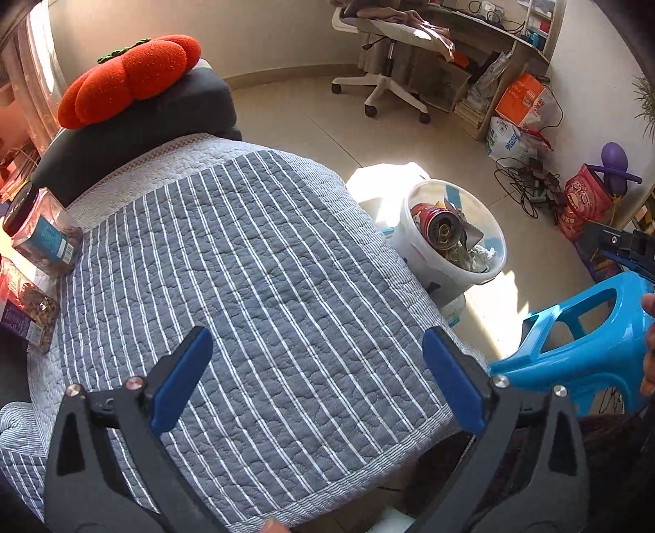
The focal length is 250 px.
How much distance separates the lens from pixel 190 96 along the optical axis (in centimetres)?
38.1

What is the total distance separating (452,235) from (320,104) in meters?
1.226

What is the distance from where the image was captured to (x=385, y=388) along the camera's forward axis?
0.764ft

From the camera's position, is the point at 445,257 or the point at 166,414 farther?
the point at 445,257

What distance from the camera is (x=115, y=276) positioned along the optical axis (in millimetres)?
274

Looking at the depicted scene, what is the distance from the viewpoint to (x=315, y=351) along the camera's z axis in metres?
0.252

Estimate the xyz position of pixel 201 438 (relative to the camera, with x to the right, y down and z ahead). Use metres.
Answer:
(-0.119, 0.184, 0.191)

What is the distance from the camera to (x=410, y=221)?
302mm

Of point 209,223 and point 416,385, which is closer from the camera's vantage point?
point 416,385

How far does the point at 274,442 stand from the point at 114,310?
0.850 feet

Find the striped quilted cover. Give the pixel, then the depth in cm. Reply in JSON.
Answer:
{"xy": [246, 287], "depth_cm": 28.4}

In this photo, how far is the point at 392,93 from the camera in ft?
4.280

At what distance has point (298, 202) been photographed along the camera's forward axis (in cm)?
35.4

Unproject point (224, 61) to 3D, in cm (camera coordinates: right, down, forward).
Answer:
(-56.1, -119.9, 109.4)

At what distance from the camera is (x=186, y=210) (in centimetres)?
33.5

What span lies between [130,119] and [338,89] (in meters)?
1.249

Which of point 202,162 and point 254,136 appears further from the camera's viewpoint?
point 254,136

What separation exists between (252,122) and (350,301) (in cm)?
113.6
